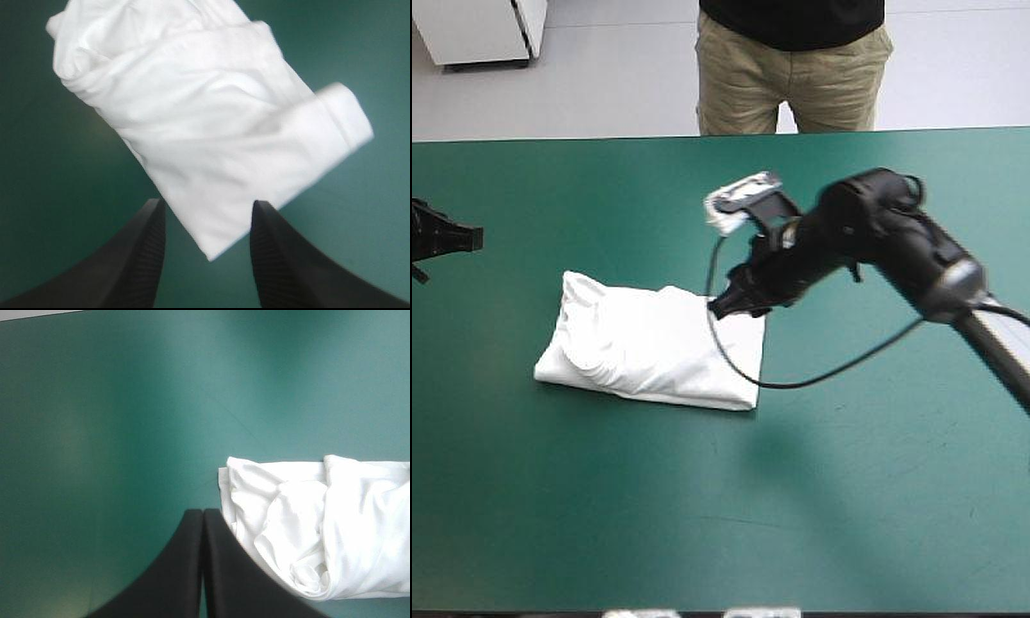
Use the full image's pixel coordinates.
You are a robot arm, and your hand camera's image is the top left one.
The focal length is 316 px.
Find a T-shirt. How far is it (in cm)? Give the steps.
Position in the image: (205, 122)
Endpoints: (128, 146), (269, 28)
Apparent size = √((269 - 128)² + (146 - 28)²) = 184 px
Real size ≈ 17.4 cm
Depth = focal length · real size / apparent size = 316 · 17.4 / 184 = 29.9 cm
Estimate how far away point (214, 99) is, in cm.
28.3
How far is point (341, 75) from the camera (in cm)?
27.9
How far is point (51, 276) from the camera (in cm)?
31.2
